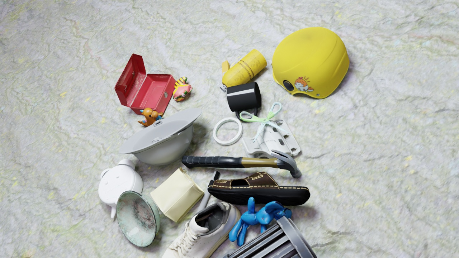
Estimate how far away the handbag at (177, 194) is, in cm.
91.1
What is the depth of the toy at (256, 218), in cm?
78.5
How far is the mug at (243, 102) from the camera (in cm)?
99.7
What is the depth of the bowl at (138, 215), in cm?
89.4
